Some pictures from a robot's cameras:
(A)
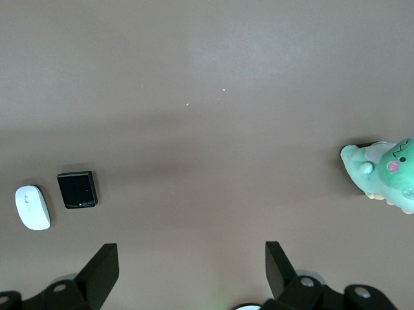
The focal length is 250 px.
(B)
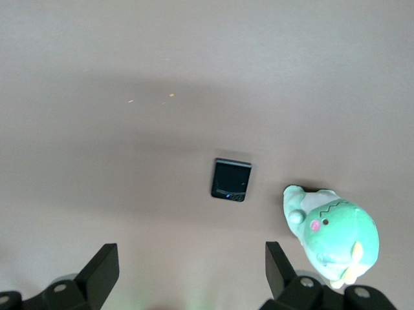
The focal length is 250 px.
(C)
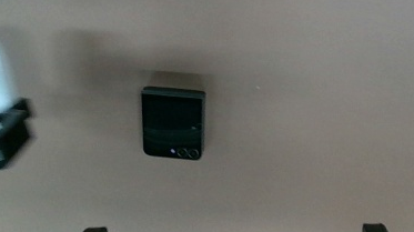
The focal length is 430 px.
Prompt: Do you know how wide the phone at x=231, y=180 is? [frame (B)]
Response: Around 7.1 centimetres across.

